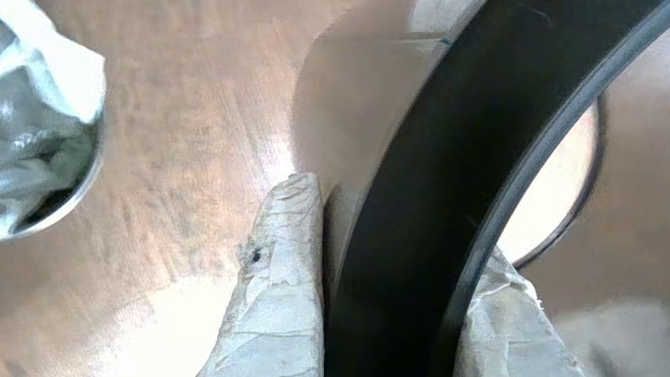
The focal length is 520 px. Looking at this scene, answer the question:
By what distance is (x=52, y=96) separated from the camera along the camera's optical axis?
41.6 centimetres

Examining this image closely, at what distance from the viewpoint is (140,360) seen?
2.490 ft

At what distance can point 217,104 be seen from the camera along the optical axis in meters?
0.782

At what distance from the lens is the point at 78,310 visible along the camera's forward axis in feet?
2.337

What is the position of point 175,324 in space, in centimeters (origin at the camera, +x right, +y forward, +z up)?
(-24.5, 77.9, -20.9)

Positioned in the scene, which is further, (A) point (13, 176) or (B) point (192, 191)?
(B) point (192, 191)

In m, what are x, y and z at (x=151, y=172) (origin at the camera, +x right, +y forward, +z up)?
(-0.264, 0.744, 0.022)

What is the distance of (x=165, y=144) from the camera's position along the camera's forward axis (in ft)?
2.461

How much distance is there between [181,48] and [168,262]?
31.0 cm

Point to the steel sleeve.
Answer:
(454, 130)

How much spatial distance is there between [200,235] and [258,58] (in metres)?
0.282

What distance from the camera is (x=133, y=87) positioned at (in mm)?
724

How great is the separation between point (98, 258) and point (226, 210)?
194 mm

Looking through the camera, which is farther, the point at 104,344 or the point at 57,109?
the point at 104,344

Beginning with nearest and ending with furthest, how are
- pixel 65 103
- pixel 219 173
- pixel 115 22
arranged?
1. pixel 65 103
2. pixel 115 22
3. pixel 219 173

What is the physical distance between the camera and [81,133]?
460mm

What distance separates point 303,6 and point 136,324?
547 mm

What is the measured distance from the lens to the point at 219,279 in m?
0.806
